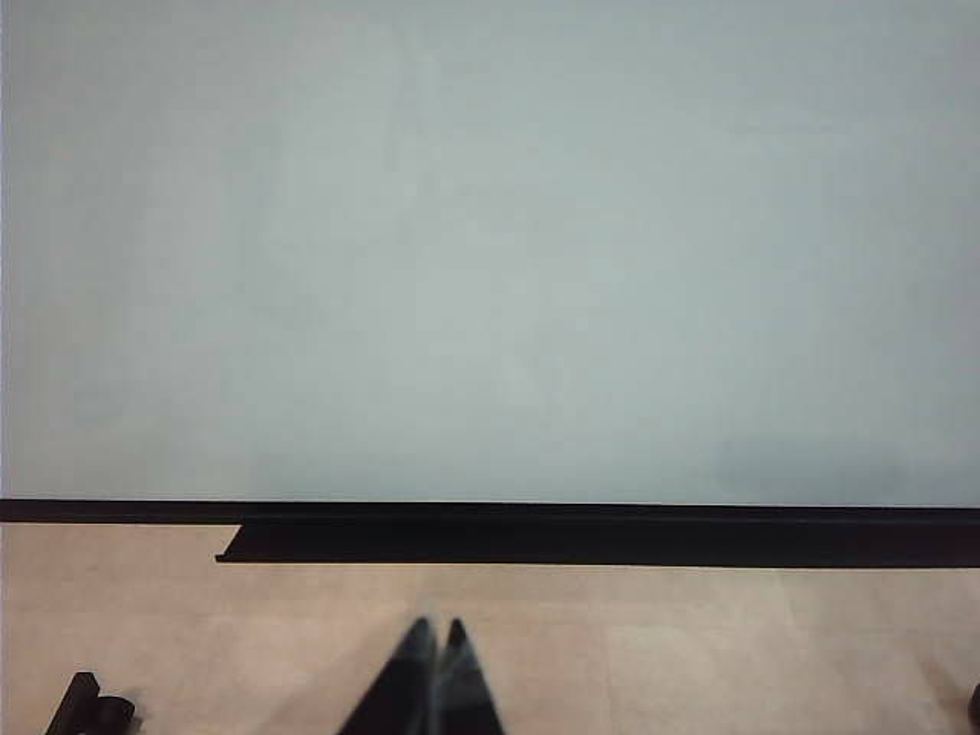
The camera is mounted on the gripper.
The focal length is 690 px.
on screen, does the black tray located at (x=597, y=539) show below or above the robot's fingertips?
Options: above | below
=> above
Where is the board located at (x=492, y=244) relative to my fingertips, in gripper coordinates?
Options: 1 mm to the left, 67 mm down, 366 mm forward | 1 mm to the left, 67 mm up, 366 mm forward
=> 1 mm to the left, 67 mm down, 366 mm forward
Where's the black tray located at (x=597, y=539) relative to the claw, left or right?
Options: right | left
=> right
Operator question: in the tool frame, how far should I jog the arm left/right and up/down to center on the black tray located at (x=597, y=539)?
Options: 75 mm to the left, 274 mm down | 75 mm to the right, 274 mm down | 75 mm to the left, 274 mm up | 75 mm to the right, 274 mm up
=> 75 mm to the right, 274 mm down
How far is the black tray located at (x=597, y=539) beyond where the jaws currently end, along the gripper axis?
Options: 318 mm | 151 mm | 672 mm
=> 318 mm
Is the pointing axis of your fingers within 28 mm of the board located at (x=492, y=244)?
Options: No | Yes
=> No
